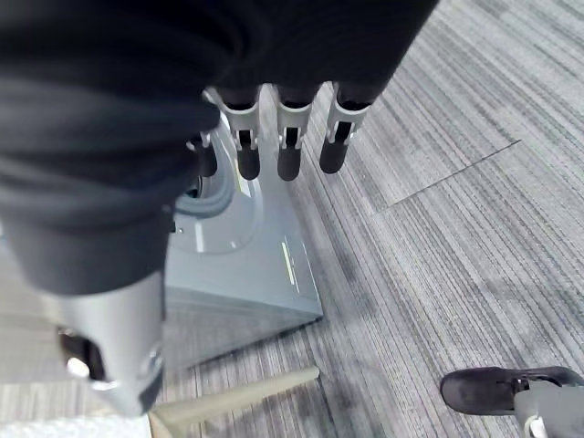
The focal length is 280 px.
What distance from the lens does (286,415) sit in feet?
1.979

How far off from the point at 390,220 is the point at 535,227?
245mm

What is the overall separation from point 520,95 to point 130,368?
2.636 ft

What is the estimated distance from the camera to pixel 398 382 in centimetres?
52.2

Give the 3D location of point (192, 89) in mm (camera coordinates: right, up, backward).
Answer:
(-20, 31, -61)

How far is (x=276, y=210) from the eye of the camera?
2.203 feet

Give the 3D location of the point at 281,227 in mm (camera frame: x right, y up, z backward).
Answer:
(-10, 18, -656)

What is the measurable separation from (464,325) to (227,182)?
0.479 meters

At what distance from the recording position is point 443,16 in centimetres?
78.4

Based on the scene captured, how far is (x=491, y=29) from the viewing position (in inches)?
26.89

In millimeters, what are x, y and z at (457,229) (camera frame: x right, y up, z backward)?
(335, 11, -558)

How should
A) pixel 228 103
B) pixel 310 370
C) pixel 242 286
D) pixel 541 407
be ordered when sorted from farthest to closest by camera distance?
pixel 310 370
pixel 242 286
pixel 541 407
pixel 228 103

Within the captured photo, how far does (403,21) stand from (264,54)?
33 millimetres

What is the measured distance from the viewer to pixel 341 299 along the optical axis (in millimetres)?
628

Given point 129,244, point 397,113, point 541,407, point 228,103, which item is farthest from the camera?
point 397,113

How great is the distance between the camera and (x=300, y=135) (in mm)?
166

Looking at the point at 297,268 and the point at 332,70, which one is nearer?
the point at 332,70

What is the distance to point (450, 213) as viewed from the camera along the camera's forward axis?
57.4 cm

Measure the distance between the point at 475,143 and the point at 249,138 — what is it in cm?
61.5

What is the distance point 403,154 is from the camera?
683 mm

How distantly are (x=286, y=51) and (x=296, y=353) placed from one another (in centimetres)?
65.0

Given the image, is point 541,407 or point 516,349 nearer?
point 541,407

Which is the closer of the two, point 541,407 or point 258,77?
point 258,77
